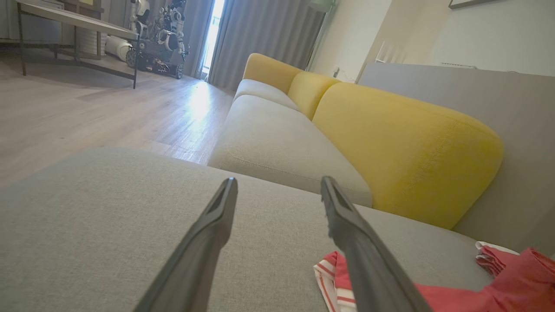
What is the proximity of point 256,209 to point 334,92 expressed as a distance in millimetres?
1293

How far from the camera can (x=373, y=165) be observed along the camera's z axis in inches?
32.89

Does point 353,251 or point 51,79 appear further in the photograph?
point 51,79

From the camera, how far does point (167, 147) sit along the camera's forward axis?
1.20 m

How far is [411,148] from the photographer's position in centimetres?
69.1

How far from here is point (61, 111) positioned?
44.30 inches

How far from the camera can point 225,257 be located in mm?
251

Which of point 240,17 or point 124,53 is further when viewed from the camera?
point 240,17

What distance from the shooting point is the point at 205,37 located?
3.17 metres

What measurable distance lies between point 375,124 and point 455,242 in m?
0.55

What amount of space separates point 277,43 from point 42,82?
9.569 feet

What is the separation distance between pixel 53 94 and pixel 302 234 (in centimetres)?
180.3

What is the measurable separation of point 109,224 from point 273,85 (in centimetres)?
275.6

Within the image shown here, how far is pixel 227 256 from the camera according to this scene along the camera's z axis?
253mm

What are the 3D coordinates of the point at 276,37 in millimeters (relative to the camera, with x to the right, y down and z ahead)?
(-15, -2030, 3314)

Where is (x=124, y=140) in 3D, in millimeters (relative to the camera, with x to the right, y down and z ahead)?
(-808, -135, 1104)

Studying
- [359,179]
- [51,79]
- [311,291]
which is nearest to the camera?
[311,291]

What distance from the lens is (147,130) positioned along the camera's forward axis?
1.29 metres

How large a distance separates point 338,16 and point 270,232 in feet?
10.55

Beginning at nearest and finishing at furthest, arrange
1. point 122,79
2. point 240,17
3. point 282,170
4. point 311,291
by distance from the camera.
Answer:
point 311,291, point 282,170, point 122,79, point 240,17

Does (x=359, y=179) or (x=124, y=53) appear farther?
(x=124, y=53)

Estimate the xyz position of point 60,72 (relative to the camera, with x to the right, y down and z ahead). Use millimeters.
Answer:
(-1749, -753, 1619)

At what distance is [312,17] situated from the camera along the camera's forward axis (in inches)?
128.17
